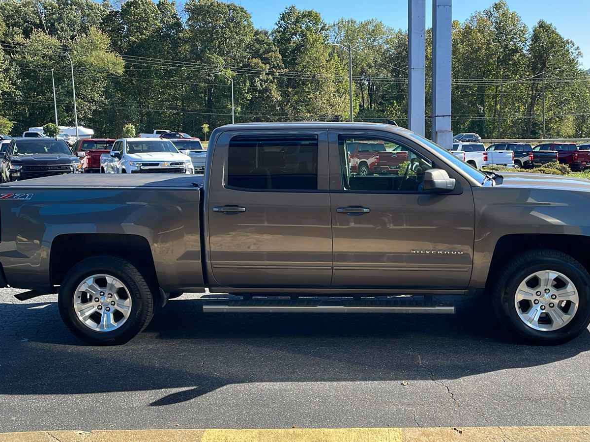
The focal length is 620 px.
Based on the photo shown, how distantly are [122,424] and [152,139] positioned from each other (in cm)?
1761

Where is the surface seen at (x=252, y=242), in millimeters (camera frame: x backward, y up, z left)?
(-5363, -189, 367)

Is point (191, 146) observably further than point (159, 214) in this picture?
Yes

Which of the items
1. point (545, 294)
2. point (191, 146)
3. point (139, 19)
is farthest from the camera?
point (139, 19)

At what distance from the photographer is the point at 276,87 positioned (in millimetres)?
75212

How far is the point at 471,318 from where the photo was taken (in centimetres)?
619

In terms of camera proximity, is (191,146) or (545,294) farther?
(191,146)

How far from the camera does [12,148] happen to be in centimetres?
1901

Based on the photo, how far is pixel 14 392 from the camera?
4.61 meters

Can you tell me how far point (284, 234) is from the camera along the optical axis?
5.34 m

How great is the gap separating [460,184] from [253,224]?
1812mm

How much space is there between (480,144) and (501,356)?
2859 centimetres

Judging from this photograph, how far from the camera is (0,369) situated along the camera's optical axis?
16.7ft

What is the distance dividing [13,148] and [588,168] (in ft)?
93.0

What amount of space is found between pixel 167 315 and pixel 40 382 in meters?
1.94

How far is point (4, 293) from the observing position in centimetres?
756

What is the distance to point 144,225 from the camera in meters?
5.41

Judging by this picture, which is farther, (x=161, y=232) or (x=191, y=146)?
(x=191, y=146)

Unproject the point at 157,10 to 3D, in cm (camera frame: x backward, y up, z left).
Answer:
(-7977, 2705, 1757)

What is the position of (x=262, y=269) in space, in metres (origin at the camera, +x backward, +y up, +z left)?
(-5.43, -0.43, 0.29)

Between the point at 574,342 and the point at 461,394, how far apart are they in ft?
5.47

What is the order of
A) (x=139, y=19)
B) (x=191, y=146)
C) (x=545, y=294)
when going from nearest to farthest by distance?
(x=545, y=294)
(x=191, y=146)
(x=139, y=19)

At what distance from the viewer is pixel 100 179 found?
6.18m
